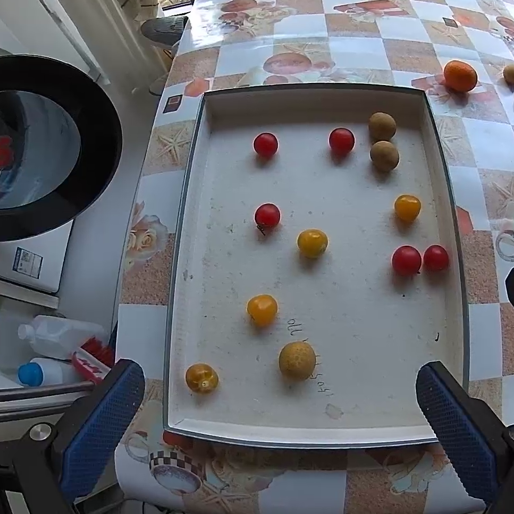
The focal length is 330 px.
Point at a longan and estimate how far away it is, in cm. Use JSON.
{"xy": [297, 360], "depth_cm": 20.9}
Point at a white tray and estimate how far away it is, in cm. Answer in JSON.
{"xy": [451, 224], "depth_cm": 22.1}
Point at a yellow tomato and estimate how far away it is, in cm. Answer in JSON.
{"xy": [201, 378], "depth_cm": 22.0}
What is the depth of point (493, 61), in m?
0.29
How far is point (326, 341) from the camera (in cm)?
23.4
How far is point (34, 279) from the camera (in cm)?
74.8
